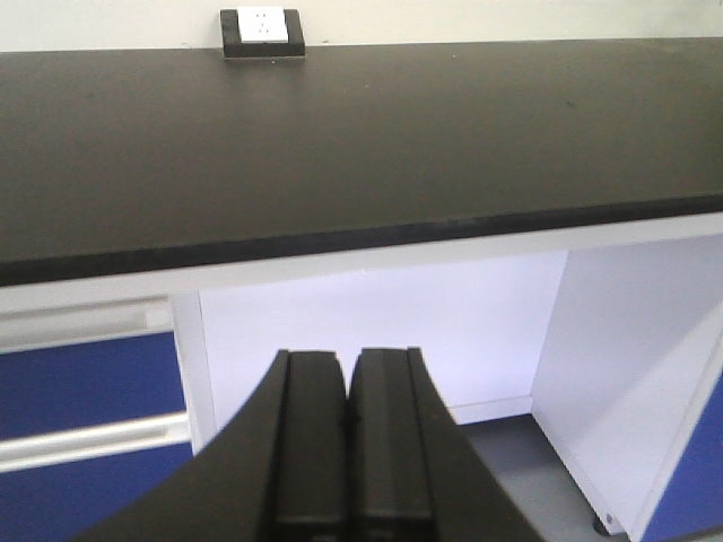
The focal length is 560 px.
| pixel <603, 453> distance to camera | 102.9 cm |
| depth of pixel <284, 67> | 97.3 cm |
| pixel <667, 164>-pixel <282, 253> closer to camera | pixel <282, 253> |
| measured depth of the white plug socket at pixel <263, 33> | 102.5 cm |
| pixel <542, 285> distance from viewpoint | 109.5 cm |
